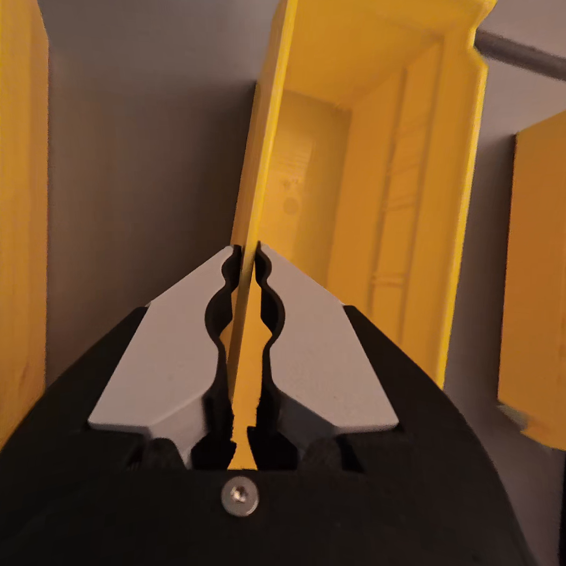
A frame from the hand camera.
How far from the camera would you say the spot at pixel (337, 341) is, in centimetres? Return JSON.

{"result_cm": 9}

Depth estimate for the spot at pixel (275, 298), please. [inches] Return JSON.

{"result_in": 4}

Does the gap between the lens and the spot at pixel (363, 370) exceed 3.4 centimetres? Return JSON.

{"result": true}

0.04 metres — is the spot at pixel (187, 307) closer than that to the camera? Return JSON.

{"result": false}

